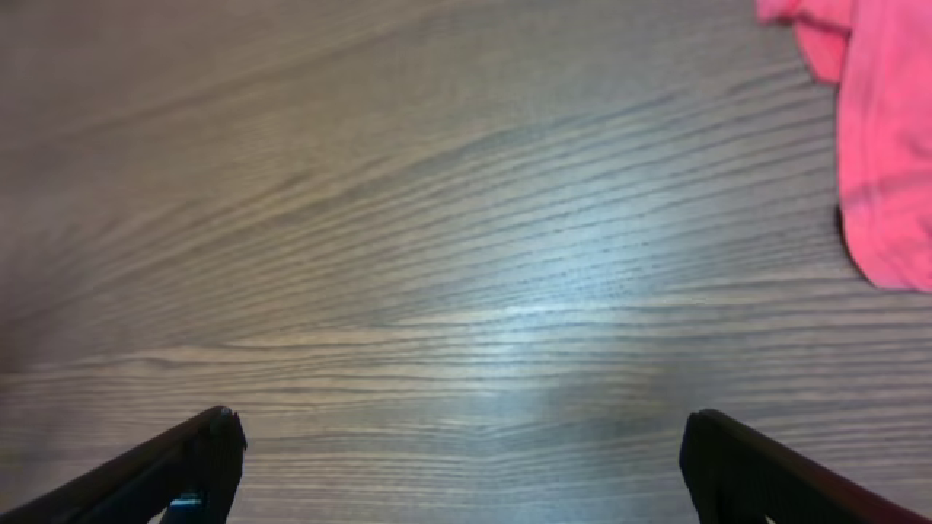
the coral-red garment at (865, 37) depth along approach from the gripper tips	0.213 metres
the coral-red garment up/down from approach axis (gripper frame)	up: 0.076 metres
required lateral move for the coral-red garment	right
